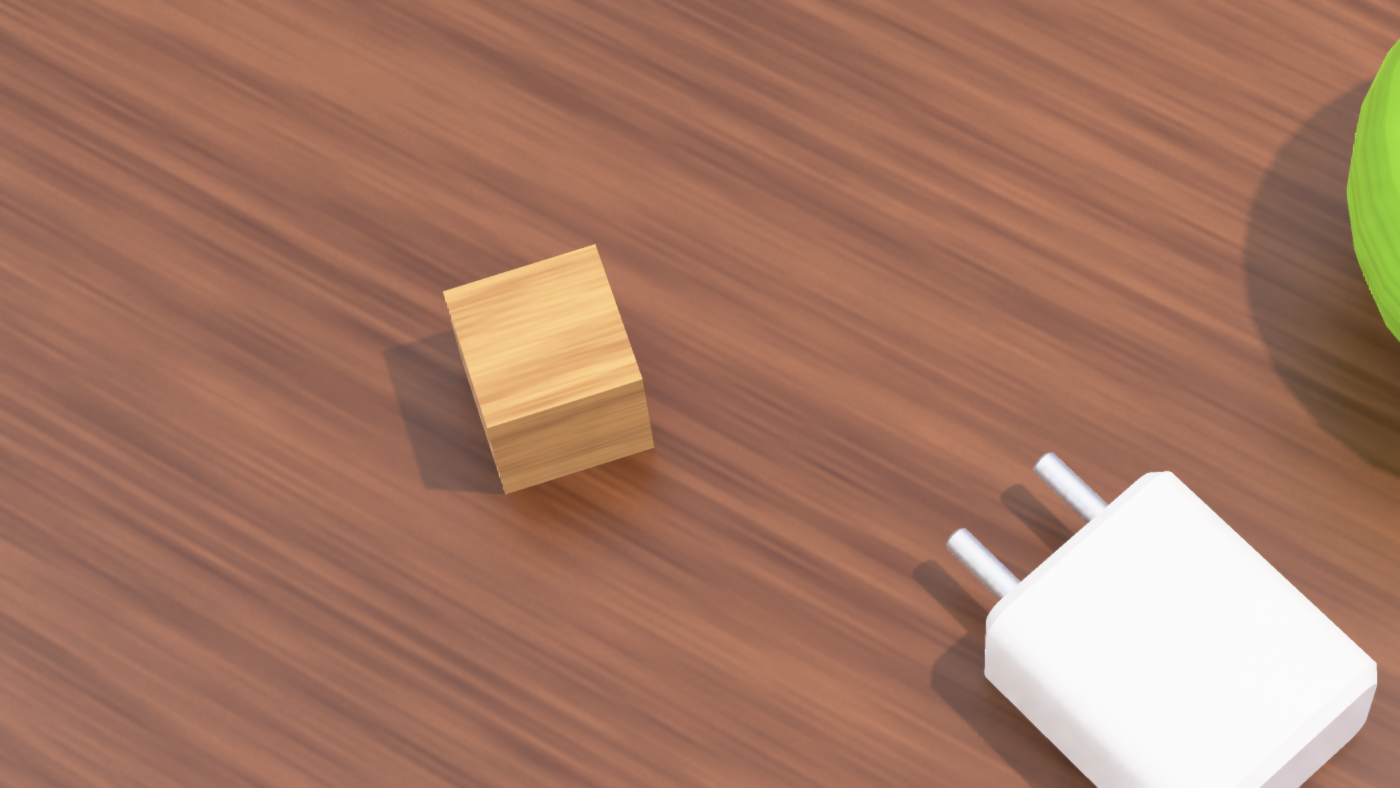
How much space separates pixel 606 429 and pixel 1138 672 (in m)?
0.096

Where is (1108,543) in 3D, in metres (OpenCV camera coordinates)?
(0.062, 0.023, 0.533)

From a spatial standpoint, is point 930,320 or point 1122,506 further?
point 930,320

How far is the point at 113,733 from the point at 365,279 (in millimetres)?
88

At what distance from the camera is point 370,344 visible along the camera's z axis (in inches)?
23.00

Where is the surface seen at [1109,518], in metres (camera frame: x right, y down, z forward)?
(0.062, 0.019, 0.534)

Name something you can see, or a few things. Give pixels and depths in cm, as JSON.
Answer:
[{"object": "cube", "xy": [550, 368], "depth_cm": 55.2}]

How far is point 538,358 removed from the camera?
552 mm

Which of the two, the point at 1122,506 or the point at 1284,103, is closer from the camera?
the point at 1122,506

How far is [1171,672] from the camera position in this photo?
52.3 cm

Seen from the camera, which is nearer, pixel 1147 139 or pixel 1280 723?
pixel 1280 723

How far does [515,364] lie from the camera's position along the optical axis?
0.552 metres

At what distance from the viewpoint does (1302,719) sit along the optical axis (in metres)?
0.519

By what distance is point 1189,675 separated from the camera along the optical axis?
523mm

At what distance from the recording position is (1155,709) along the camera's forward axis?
521 millimetres

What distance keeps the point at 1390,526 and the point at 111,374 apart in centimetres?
21.1

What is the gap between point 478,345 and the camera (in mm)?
554

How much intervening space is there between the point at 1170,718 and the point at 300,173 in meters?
0.181
